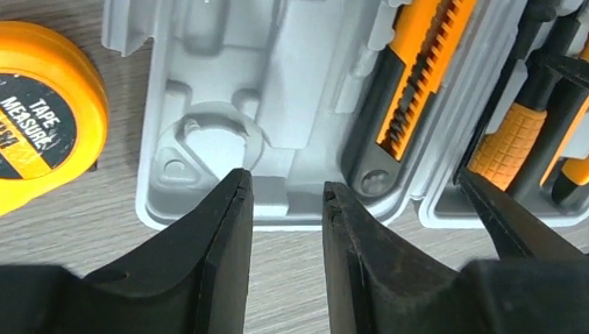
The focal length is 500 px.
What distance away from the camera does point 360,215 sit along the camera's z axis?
0.361ft

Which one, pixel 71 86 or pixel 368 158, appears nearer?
pixel 71 86

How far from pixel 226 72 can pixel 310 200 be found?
7.6 cm

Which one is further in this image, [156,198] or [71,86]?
[156,198]

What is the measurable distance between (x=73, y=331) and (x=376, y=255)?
56mm

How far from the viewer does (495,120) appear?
0.226 meters

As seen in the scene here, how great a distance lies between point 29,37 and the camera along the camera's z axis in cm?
15.4

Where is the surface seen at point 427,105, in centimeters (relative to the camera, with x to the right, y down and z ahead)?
(5.5, -2.6, 20.5)

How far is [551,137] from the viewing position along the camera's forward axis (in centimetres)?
23.5

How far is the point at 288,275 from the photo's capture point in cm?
27.5

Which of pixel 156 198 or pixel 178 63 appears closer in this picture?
pixel 178 63

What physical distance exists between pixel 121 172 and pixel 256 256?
0.279ft

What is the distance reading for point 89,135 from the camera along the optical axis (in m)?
0.172

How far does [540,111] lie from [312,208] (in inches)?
4.41

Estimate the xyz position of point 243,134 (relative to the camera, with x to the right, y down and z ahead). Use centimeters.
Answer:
(-2.0, -1.3, 19.6)

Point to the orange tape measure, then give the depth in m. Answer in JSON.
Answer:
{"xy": [0, 113], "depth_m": 0.158}

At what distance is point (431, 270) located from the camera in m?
0.080

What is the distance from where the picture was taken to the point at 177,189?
0.206 metres
